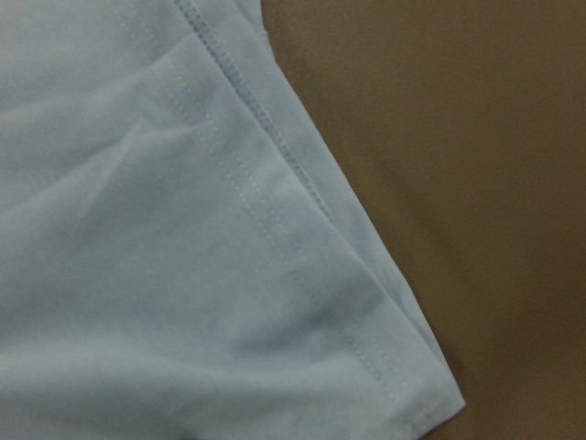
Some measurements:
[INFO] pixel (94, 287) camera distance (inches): 5.6
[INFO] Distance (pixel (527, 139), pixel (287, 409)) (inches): 5.1
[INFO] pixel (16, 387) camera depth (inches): 5.4
